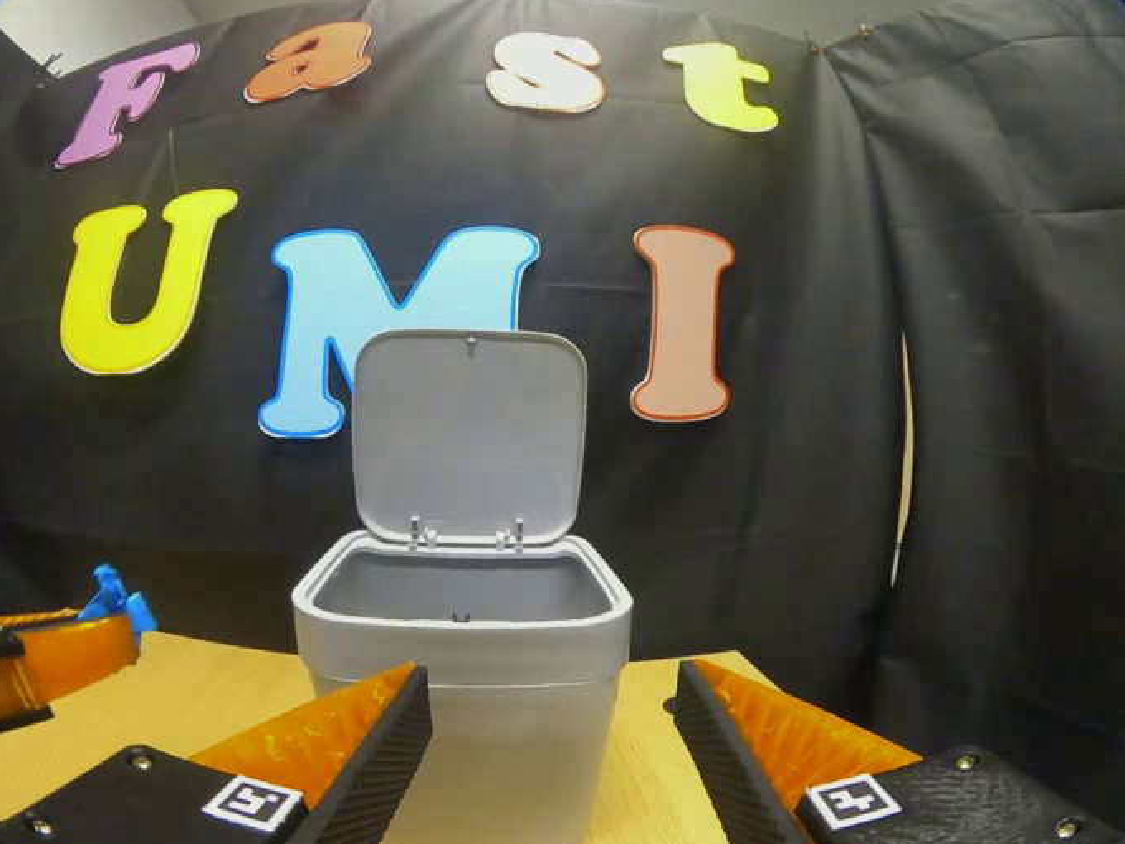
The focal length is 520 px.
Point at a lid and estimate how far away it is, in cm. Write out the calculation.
Position in the image: (464, 393)
Endpoints: (350, 434), (582, 440)
Apparent span = √((582 − 350)² + (440 − 434)²) = 232 px
Actual span ≈ 19.3 cm
Distance = focal length × actual span ÷ apparent span = 520 × 19.3 ÷ 232 = 43.3 cm
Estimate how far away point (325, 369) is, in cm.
58.5
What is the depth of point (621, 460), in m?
0.69
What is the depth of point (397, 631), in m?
0.21
